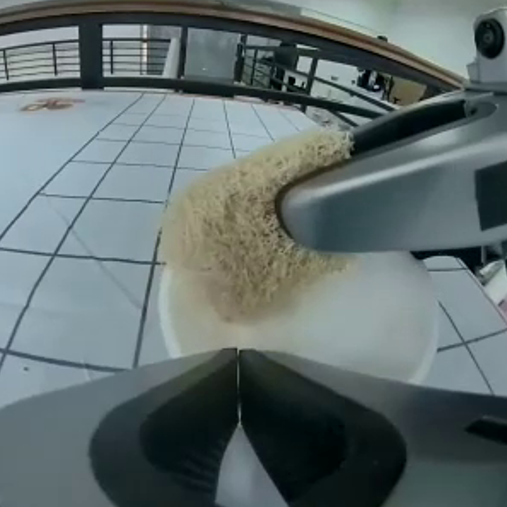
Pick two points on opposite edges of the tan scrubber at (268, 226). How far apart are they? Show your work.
Physical size: about 5.7 cm
Edges: (238, 159), (298, 291)
Size in the image = sqrt((298 - 238)^2 + (291 - 159)^2) = 145 px
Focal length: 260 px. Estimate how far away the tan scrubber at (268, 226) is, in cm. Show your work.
Distance = focal length * physical size / size in the image = 260 * 5.7 / 145 = 10.2 cm
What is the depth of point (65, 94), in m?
0.506
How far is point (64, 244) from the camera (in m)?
0.156
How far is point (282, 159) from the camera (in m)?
0.090
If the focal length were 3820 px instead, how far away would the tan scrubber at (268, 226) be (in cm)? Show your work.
Distance = focal length * physical size / size in the image = 3820 * 5.7 / 145 = 150.2 cm
